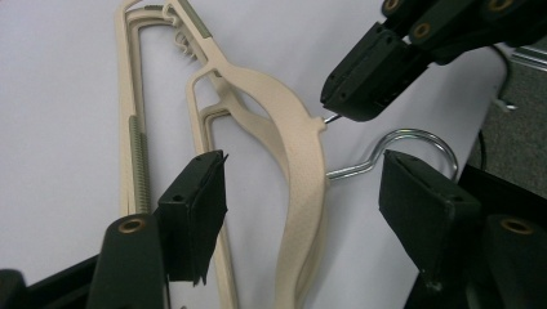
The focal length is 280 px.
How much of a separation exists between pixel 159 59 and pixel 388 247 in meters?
0.23

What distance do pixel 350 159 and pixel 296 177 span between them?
6.1 centimetres

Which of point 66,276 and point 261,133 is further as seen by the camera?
point 261,133

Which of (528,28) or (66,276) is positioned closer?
(66,276)

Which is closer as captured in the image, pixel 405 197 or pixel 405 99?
pixel 405 197

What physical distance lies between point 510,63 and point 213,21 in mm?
234

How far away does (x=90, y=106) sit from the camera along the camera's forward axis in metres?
0.23

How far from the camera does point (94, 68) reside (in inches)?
9.93

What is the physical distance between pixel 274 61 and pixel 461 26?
0.15 m

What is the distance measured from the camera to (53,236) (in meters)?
0.19

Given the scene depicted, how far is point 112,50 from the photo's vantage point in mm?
258

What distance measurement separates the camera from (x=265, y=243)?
6.60 inches

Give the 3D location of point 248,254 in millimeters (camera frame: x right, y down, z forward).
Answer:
(-15, 60, 167)

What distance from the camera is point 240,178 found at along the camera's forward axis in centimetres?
18.7

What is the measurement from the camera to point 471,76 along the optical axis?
192 mm

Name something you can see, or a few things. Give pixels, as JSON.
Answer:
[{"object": "beige hanger", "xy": [293, 148]}]

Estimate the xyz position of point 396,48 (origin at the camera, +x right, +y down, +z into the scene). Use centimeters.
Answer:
(4.6, -4.0, 10.4)

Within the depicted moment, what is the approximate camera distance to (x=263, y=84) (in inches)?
6.08
